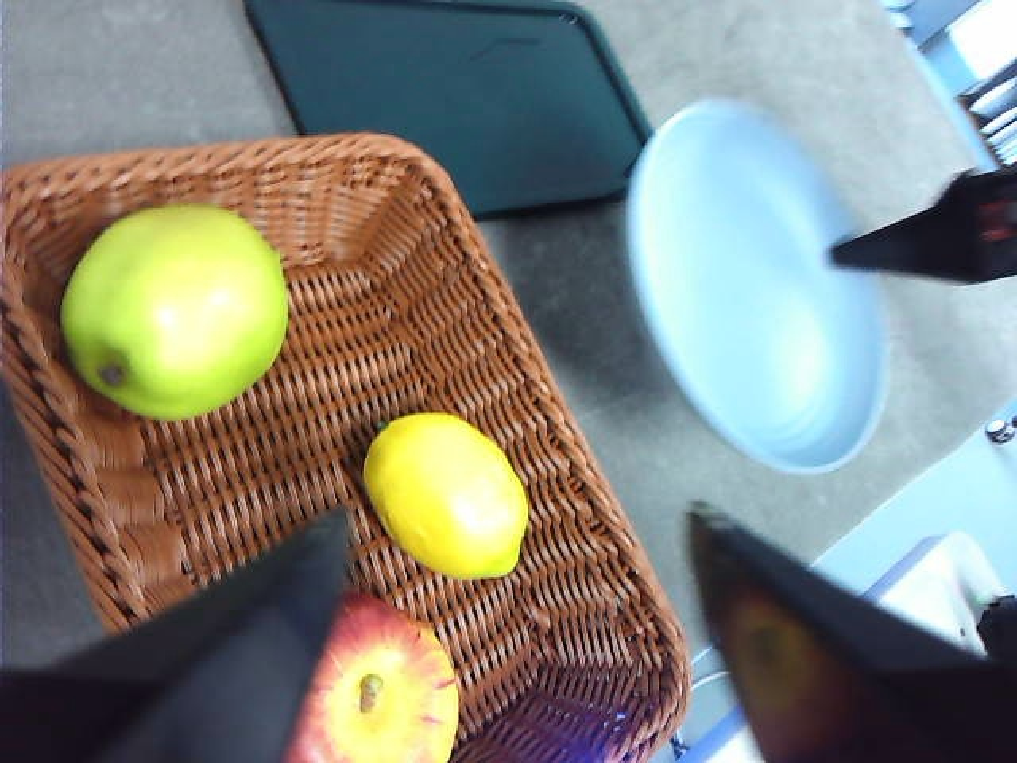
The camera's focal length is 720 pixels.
Query: How wide should I open the fingers to get around the green apple at 175,310?
Result: 3.1 in
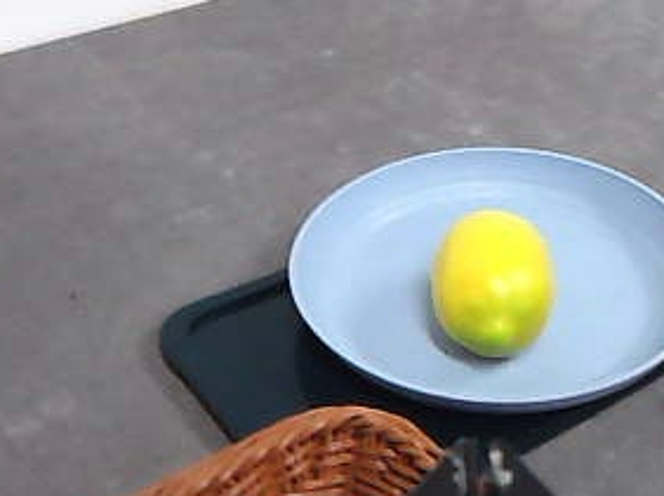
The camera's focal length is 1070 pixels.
Query: How wide should I open the fingers to get around the yellow lemon?
Result: 2.2 in
